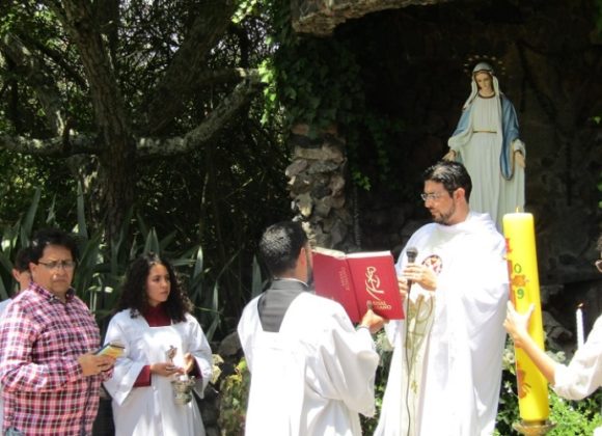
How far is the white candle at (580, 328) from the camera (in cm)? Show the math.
Edges: (579, 303), (581, 346)
Actual size ≈ 24.0 cm
Size in the image = √((581 - 579)² + (346 - 303)²) = 43 px
Focal length ≈ 1020 px
Depth = focal length × actual size / size in the image = 1020 × 24.0 / 43 = 569.3 cm
